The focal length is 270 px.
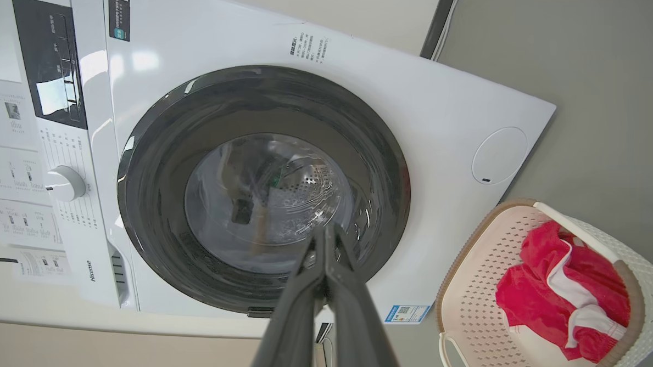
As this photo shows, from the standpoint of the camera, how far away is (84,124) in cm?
39.9

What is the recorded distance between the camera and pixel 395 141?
44.6 centimetres

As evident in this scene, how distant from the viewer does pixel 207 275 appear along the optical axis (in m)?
0.520

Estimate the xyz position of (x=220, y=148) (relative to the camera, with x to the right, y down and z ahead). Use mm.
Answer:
(-168, -54, 437)

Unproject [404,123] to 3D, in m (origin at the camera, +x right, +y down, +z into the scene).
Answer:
(0.128, -0.098, 0.458)

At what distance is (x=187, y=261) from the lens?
1.632ft

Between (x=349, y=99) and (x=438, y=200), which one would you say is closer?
(x=349, y=99)

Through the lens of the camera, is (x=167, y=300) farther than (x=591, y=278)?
Yes

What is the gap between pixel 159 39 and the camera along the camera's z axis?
0.363 m

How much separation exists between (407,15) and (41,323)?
6.679 ft

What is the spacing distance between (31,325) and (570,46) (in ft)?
7.135

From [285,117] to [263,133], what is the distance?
0.136ft

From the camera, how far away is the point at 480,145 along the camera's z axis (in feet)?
1.637

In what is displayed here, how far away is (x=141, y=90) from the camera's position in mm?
385

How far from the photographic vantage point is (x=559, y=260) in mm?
351

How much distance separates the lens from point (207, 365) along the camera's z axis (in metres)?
1.296

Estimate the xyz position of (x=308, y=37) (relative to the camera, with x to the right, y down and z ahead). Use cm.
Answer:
(-2.3, -19.5, 38.0)

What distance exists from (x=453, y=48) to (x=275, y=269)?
824mm

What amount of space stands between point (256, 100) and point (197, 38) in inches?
4.07

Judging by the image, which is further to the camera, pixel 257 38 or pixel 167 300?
pixel 167 300

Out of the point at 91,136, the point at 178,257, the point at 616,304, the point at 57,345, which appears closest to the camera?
the point at 616,304

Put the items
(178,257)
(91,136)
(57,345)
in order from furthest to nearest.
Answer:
(57,345)
(178,257)
(91,136)

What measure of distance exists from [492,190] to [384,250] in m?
0.252
